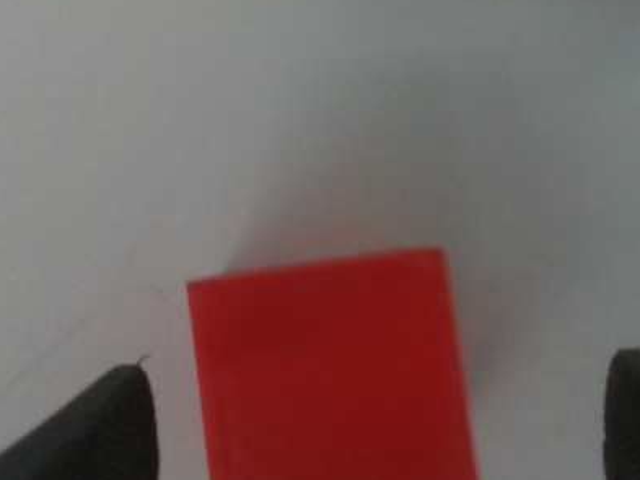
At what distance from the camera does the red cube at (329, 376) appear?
0.148 m
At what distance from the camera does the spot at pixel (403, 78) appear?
0.189 m
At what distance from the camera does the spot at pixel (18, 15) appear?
0.190 m
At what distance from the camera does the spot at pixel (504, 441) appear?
0.186 m
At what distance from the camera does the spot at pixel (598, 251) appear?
0.187 m
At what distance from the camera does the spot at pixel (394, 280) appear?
0.152 m
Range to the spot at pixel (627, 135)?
0.187 m
